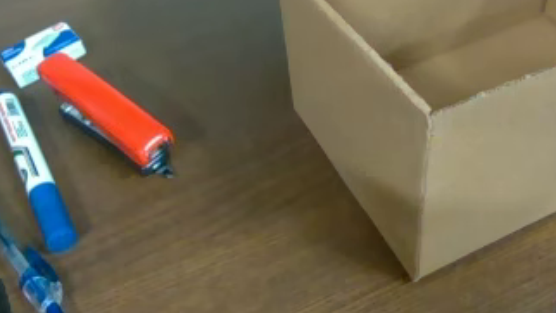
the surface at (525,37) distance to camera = 0.361 metres
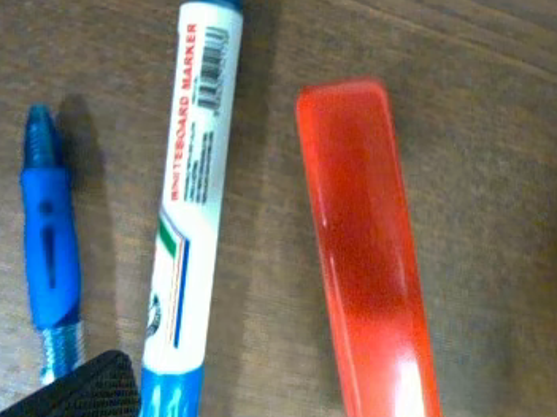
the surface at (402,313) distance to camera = 0.111 metres
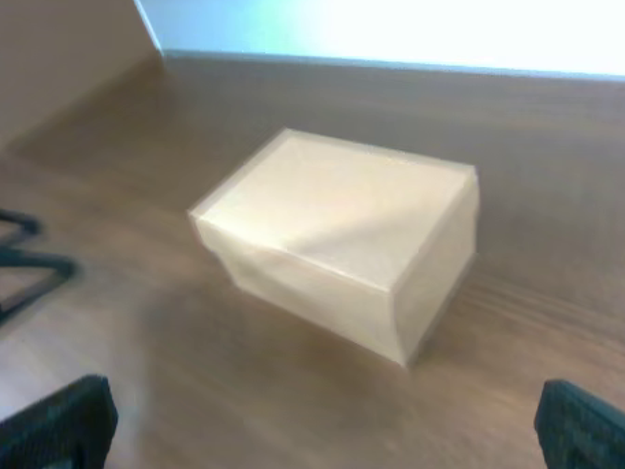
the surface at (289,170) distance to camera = 0.390 metres
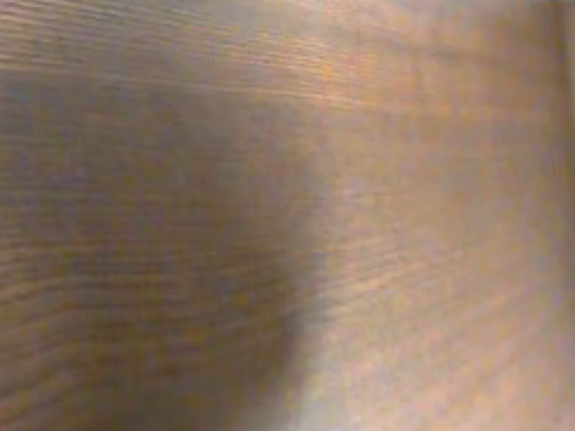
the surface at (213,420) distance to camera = 0.282 metres
